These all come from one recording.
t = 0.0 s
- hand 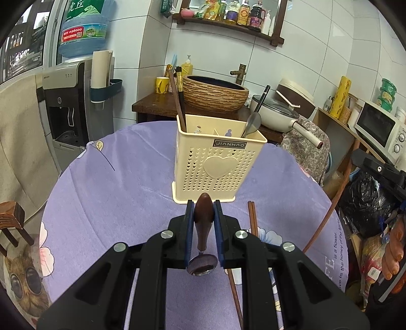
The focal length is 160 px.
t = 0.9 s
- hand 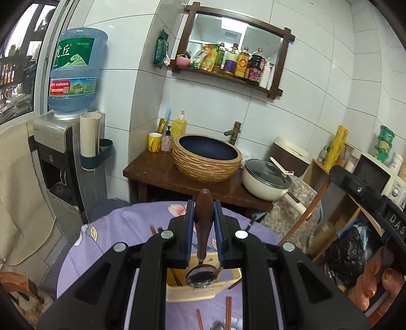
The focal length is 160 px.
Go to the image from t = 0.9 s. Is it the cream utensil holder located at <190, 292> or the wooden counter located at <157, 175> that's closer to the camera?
The cream utensil holder

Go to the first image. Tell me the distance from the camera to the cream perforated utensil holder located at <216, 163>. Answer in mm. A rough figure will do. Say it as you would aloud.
Two hundred forty-three millimetres

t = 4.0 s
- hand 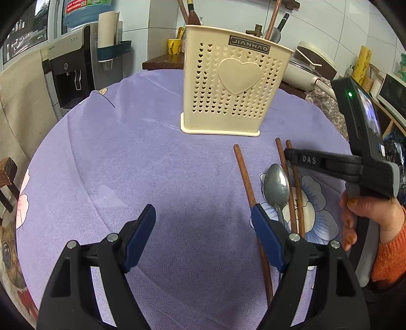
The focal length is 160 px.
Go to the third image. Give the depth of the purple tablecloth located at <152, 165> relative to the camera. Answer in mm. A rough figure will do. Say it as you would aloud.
One hundred eighty-two millimetres

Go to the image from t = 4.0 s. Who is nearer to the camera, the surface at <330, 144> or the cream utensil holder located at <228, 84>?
The cream utensil holder located at <228, 84>

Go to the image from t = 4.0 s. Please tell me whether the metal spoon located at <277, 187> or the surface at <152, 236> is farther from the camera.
The metal spoon located at <277, 187>

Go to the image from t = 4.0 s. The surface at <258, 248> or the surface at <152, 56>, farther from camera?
The surface at <152, 56>

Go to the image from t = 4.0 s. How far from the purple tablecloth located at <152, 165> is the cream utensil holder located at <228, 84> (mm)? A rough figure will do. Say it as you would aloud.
One hundred thirty-nine millimetres

